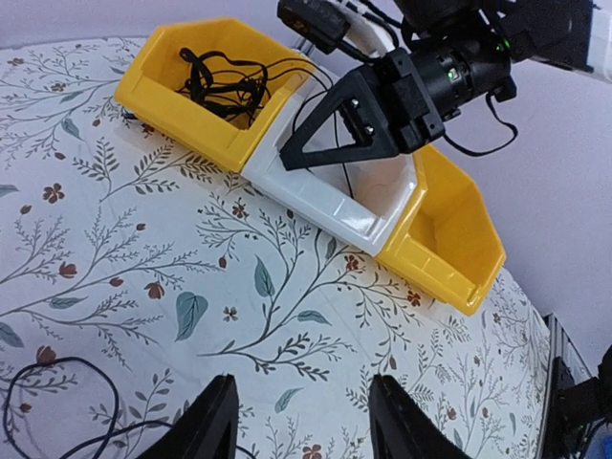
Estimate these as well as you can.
Please tell me the depth of the point at x=225, y=251 as seen from the camera. (in centimeters) Answer in a sentence.
The range from the camera to the point at x=225, y=251 is 22.4 cm.
distance camera the point at x=552, y=264
(in centimeters) Answer in a sentence.
The estimated depth of the point at x=552, y=264 from the camera is 46.3 cm.
does the camera sit more than 36 cm from the white bin at x=382, y=215
Reply YES or NO.
NO
Tell me: the point at x=68, y=56 or the point at x=68, y=447, which is nearer the camera? Answer in a sentence.
In the comparison between the point at x=68, y=56 and the point at x=68, y=447, the closer to the camera is the point at x=68, y=447.
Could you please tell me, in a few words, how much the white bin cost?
I can't tell from the photo.
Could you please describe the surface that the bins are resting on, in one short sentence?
It is a pale surface printed with leafy branches and small reddish-brown flowers.
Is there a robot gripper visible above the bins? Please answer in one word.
Yes
